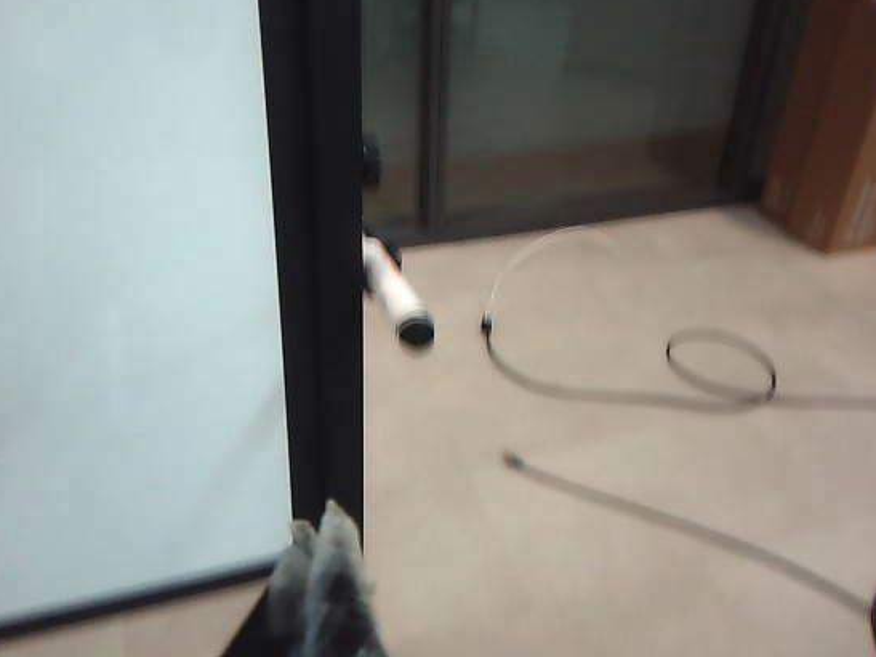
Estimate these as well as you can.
In gripper-forward terms, how far away is the pen located at <396, 297> from the tips, in inches?
7.3 inches.
My fingers vs the pen located at <396, 297>: how far apart, left to right, in inches?
Right 0.4 inches.
